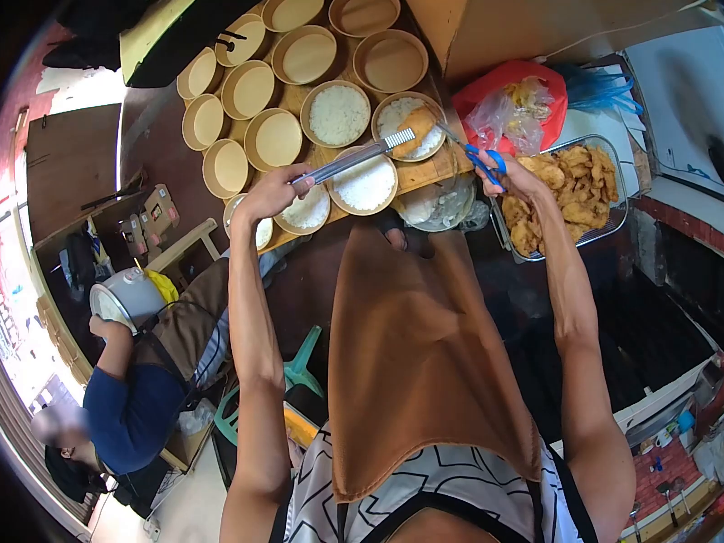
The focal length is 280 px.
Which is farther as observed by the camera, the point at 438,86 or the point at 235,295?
the point at 438,86

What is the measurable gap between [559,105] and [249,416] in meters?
0.827

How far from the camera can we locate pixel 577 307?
0.324 meters

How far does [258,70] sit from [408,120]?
1.199 ft

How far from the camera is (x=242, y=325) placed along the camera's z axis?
36.5 cm

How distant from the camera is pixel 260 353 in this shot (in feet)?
1.230

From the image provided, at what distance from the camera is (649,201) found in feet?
2.772

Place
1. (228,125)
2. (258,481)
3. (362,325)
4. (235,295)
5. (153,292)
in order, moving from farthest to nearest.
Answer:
1. (153,292)
2. (228,125)
3. (362,325)
4. (235,295)
5. (258,481)

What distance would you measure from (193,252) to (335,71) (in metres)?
1.639

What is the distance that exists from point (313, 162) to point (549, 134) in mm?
579

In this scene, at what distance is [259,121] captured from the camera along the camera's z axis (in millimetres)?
537

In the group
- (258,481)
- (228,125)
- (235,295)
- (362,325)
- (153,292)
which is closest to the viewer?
(258,481)

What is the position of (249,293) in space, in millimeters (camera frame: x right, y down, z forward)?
(-160, 31, 373)

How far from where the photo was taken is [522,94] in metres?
0.445

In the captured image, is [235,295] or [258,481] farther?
[235,295]

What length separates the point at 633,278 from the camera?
1.101 meters

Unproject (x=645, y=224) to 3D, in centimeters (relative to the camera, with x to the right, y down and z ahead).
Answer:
(155.4, -28.5, 91.1)

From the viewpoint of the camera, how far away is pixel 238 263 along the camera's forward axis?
365mm

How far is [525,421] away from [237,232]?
427 millimetres

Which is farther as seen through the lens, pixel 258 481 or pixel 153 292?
pixel 153 292

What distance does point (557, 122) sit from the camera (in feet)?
1.577

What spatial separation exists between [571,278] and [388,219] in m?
0.984

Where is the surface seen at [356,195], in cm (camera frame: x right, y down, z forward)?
(-1.5, -16.5, 58.9)
